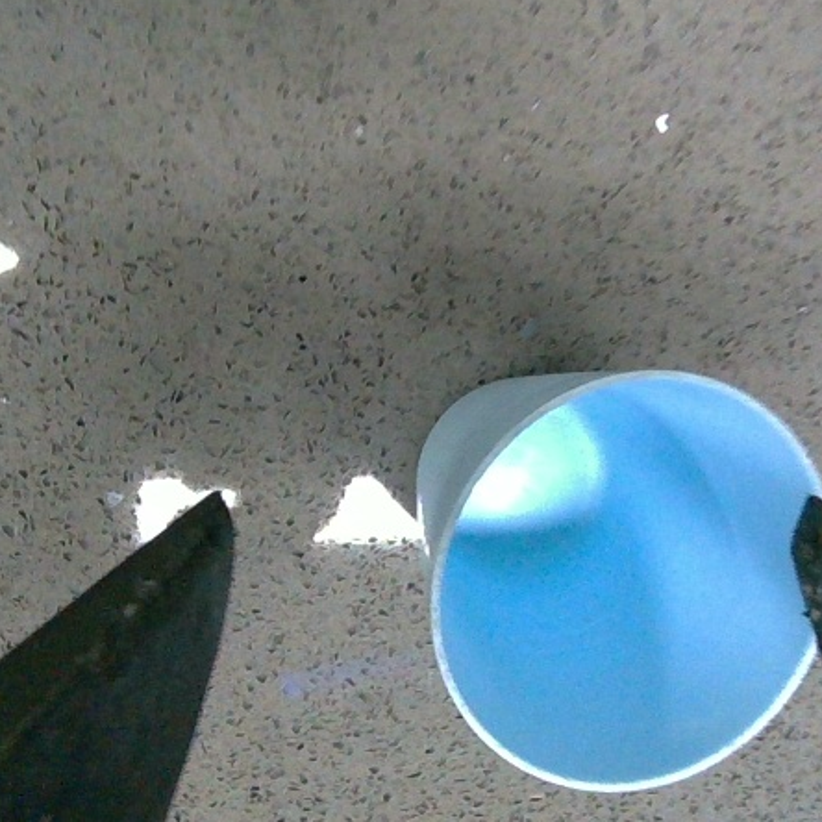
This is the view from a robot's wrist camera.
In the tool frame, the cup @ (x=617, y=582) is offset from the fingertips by 0.034 m right, 0.067 m down and 0.056 m forward.
